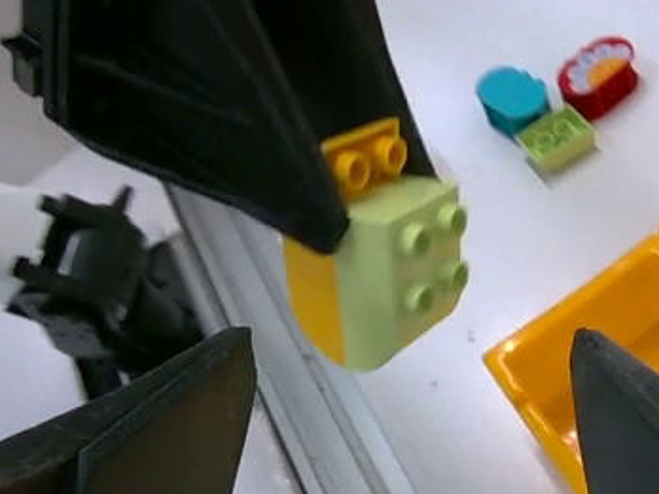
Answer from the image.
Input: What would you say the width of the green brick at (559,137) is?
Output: Around 5.0 cm, I'd say.
